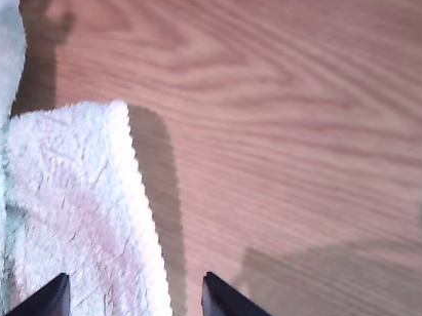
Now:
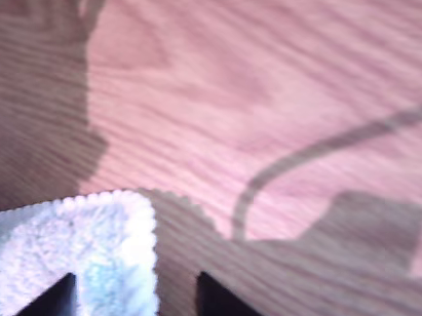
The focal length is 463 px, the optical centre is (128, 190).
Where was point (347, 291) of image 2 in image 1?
[227, 132]
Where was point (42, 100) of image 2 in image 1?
[35, 53]
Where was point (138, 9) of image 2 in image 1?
[109, 2]
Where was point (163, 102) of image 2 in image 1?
[125, 49]
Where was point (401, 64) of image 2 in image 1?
[246, 26]
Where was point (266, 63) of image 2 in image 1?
[184, 28]
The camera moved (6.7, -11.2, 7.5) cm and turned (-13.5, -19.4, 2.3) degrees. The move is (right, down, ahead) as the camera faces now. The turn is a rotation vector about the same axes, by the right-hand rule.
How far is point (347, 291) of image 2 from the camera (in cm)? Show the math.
Match in image 1: (227, 132)
Lens distortion: small
Corrected for the turn = (227, 132) rotated by (13.5, 19.4, -2.3) degrees = (420, -13)
Disparity in y = -13 - 291 = -304 px
Pixels from centre = -13 - 190 = -203 px
Depth = (focal length * move down - pixels from centre * move ahead) / disparity = (463 * (-11.2) - (-203) * 7.5) / (-304) = (-5185.6 - (-1522.5)) / (-304) = -3663.1 / (-304) = 12.0 cm
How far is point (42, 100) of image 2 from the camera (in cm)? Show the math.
Match in image 1: (35, 53)
Lens distortion: small
Corrected for the turn = (35, 53) rotated by (13.5, 19.4, -2.3) degrees = (184, -74)
Disparity in y = -74 - 100 = -174 px
Pixels from centre = -74 - 190 = -264 px
Depth = (focal length * move down - pixels from centre * move ahead) / disparity = (463 * (-11.2) - (-264) * 7.5) / (-174) = (-5185.6 - (-1980)) / (-174) = -3205.6 / (-174) = 18.4 cm
